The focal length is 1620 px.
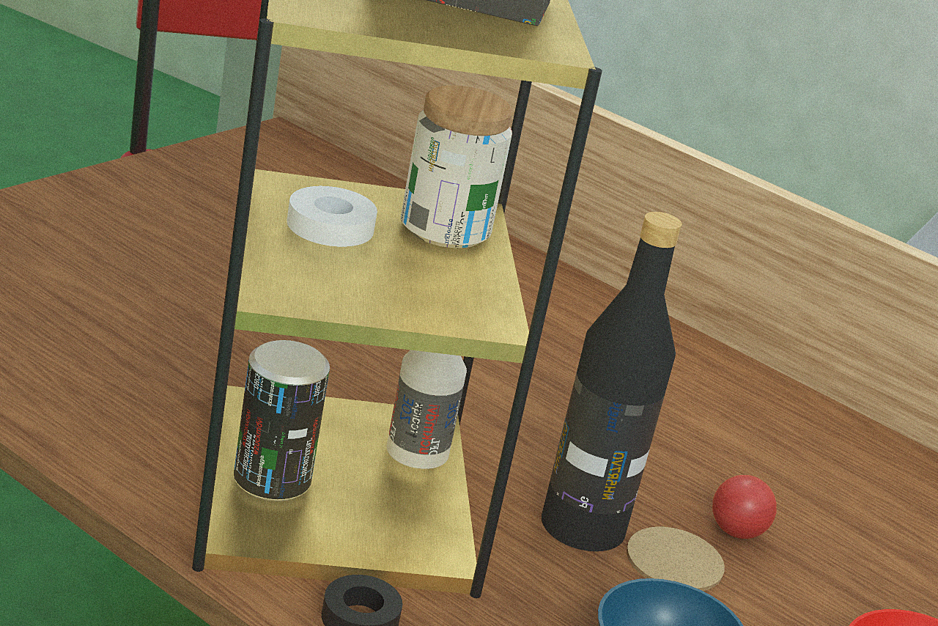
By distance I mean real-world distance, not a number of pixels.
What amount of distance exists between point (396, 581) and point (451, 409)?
17.7 centimetres

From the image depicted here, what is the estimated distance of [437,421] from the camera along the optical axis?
141.3cm

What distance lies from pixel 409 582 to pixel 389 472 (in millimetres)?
140

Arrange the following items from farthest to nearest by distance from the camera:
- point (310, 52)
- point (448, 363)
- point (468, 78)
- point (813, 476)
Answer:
point (310, 52)
point (468, 78)
point (813, 476)
point (448, 363)

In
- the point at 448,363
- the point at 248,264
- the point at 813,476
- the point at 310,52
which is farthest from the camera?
the point at 310,52

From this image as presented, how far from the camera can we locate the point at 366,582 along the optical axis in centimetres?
127.5

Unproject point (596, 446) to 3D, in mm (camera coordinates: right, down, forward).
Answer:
(106, 111, 1350)

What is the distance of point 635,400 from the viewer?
52.21 inches

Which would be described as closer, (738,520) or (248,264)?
(248,264)

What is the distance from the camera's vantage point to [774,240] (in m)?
1.707

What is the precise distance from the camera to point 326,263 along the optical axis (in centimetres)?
126.4

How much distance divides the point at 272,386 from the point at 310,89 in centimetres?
84.6

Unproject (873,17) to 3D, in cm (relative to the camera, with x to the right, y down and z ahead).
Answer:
(83.0, -60.6, 333.1)

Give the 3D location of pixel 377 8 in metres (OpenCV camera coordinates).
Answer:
(-0.064, -0.213, 1.134)

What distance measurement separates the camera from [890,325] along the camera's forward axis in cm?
164.9

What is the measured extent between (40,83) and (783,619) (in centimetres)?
322.3

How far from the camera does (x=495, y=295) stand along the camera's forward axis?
4.163 feet

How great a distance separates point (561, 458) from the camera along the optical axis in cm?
138.2

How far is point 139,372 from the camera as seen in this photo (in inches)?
59.73

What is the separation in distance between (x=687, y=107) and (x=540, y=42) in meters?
2.534

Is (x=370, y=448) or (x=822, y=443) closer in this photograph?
(x=370, y=448)

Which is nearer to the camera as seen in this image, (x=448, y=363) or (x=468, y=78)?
(x=448, y=363)

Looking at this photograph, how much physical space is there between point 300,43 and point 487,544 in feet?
1.433
